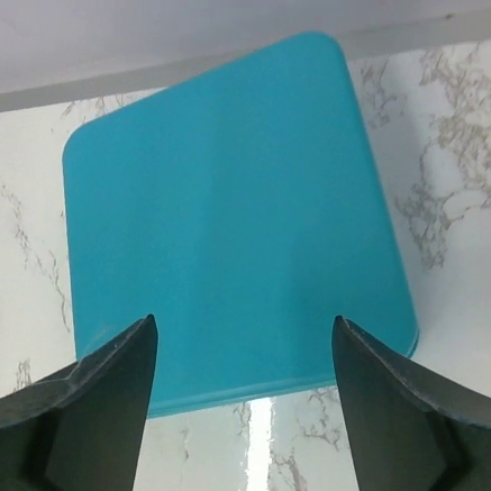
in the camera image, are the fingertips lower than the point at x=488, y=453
no
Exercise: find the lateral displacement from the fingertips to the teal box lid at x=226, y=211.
left: 0.9 centimeters
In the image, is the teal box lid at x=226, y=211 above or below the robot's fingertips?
above
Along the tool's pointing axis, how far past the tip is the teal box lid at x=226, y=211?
9.4 centimeters
